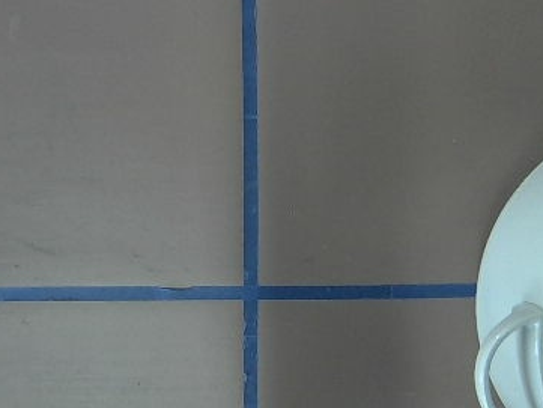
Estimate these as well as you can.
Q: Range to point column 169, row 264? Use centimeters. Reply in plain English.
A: The depth is 47.8 cm.
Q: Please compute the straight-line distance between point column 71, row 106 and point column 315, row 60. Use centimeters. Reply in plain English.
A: Roughly 16.8 cm in a straight line.
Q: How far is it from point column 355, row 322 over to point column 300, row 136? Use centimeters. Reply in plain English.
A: About 13.5 cm apart.
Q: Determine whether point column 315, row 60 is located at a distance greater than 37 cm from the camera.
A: yes
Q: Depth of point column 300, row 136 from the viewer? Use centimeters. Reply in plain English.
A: The depth is 47.7 cm.
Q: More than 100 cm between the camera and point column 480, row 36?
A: no
